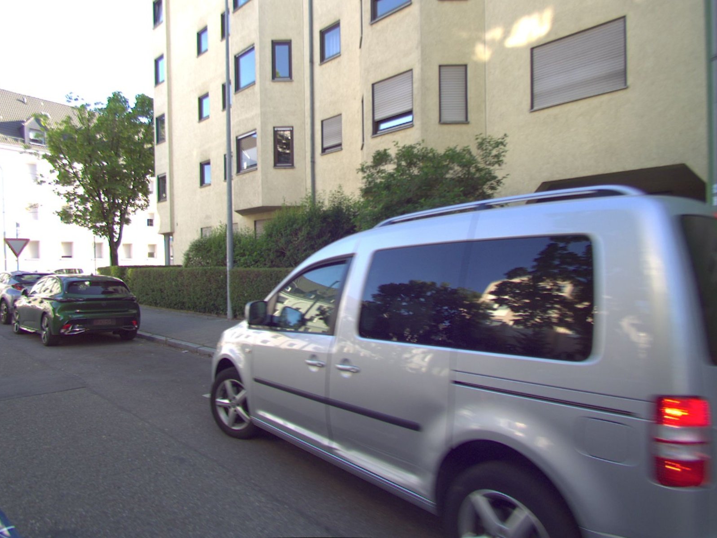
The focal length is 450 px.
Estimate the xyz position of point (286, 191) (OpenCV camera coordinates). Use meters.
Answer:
(-2.32, -2.42, 14.13)

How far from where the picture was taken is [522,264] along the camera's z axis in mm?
2128

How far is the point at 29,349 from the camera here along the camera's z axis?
8244mm

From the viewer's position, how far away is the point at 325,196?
13660 millimetres

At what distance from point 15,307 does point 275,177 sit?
779cm

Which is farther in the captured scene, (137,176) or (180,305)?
(137,176)

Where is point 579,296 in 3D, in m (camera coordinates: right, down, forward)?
(0.92, 0.11, 1.96)

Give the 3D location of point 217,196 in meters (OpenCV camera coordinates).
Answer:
(-5.71, -2.84, 17.67)

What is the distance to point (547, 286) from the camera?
1.94 metres

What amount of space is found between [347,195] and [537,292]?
1123 cm

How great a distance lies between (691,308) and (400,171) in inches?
305

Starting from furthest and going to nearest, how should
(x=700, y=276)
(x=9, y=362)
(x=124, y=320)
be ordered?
(x=124, y=320) > (x=9, y=362) > (x=700, y=276)

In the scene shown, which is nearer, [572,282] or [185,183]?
[572,282]

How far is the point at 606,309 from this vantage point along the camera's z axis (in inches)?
74.7

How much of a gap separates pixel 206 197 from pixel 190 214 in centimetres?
150

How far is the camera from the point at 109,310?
8784 millimetres

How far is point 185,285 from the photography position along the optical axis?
13.0 m

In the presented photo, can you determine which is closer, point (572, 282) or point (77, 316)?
point (572, 282)

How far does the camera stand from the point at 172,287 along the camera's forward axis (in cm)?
1356

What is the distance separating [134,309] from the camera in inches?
362

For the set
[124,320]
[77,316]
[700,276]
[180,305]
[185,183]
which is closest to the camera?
[700,276]

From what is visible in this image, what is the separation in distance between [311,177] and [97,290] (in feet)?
23.5

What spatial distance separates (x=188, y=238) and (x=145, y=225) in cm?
2626
